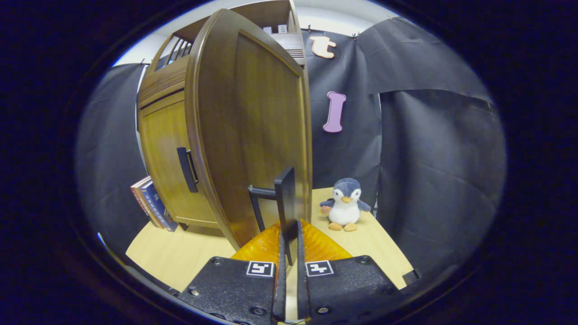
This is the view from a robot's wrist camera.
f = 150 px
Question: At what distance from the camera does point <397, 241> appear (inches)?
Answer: 21.8 in

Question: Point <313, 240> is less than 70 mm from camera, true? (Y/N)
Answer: N

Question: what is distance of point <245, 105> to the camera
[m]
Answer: 0.119 m

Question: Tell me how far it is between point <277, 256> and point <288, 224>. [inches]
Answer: 1.5 in

